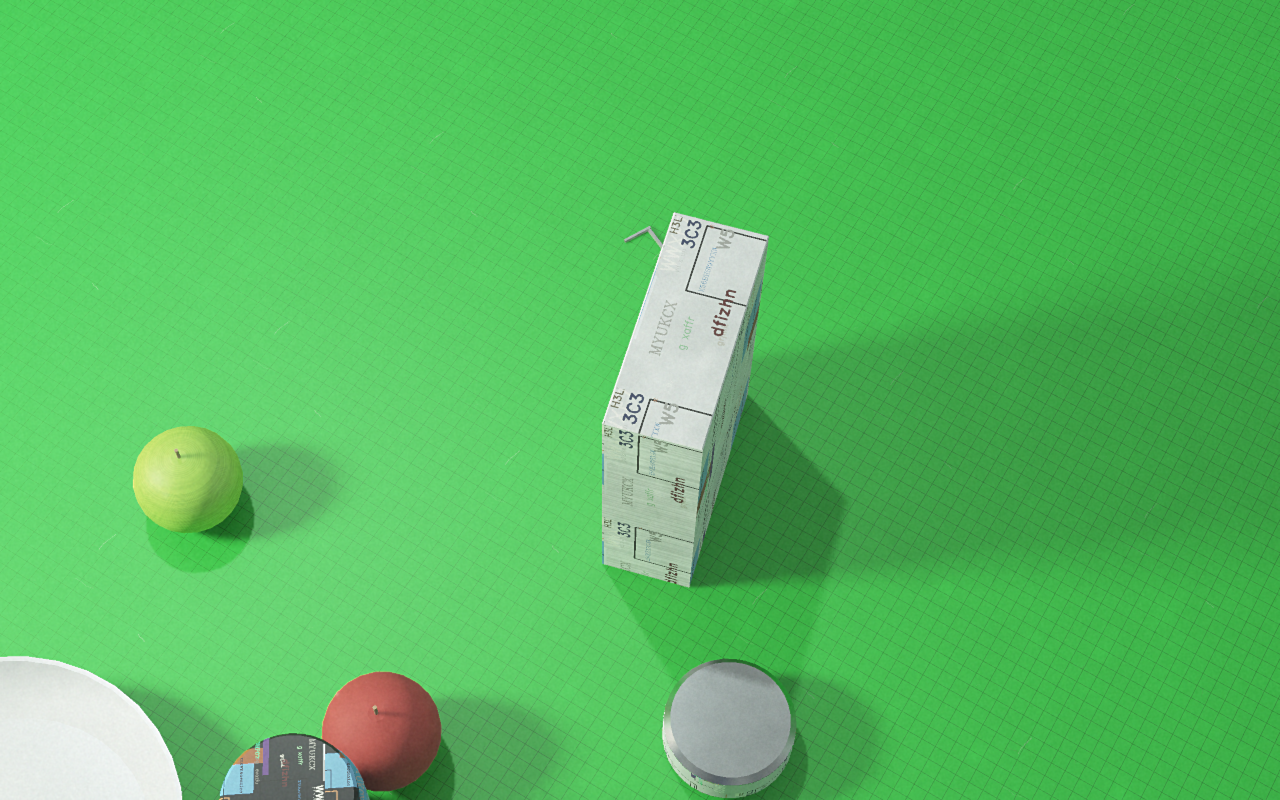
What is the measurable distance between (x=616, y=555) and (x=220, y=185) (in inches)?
17.06

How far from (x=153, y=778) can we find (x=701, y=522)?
38.5 cm

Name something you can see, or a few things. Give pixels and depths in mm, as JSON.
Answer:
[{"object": "can", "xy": [729, 728], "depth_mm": 1253}]

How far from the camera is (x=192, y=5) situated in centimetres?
156.8

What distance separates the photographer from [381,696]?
1224 mm

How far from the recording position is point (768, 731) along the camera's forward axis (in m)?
1.252

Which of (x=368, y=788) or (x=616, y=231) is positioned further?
(x=616, y=231)

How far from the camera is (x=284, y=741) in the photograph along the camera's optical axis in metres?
1.148

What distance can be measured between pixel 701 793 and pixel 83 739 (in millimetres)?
401

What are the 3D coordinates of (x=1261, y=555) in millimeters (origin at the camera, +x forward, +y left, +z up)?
(1355, -428, -107)

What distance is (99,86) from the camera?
1528 mm

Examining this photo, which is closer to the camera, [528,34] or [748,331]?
[748,331]

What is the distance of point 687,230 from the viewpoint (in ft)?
4.028

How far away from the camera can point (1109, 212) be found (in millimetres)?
1488

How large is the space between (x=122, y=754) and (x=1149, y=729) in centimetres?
66.8

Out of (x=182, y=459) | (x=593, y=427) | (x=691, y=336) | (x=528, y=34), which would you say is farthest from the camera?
(x=528, y=34)

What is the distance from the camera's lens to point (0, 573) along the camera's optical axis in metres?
1.333

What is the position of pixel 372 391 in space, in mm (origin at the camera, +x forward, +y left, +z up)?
(1404, 191, 6)
